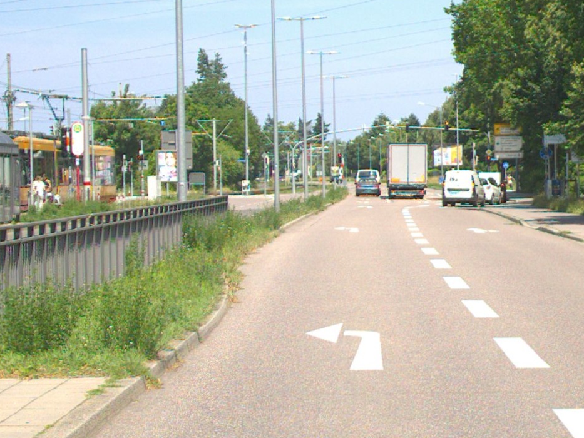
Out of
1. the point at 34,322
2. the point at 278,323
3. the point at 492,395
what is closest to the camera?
the point at 492,395

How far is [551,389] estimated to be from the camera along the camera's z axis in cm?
1491

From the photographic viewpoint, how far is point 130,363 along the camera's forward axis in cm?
1502

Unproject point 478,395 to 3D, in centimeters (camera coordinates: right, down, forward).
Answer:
(126, 118, 1444)

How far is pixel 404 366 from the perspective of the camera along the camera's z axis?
16562 millimetres

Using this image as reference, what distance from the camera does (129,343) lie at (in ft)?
52.1

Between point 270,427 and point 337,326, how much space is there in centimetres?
831

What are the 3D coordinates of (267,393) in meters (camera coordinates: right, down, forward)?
(-0.16, 1.19, 14.71)

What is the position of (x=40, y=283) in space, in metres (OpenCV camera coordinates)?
(-2.21, 0.56, 19.06)

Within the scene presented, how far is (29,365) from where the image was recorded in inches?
595

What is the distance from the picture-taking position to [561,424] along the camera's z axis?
12777 millimetres

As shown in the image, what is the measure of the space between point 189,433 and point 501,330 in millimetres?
8277

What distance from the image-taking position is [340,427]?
12.6m

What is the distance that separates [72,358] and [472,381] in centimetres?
287

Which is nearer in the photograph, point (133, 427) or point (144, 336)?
point (133, 427)

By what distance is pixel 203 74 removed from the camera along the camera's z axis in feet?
138

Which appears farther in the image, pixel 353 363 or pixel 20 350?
pixel 353 363

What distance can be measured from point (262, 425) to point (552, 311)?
1098 centimetres

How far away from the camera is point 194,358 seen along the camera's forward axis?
17.0m

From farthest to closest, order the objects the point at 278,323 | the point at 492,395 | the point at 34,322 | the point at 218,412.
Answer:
the point at 278,323, the point at 34,322, the point at 492,395, the point at 218,412

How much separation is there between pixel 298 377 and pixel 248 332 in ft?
14.5

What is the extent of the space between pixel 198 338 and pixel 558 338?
11.8 feet
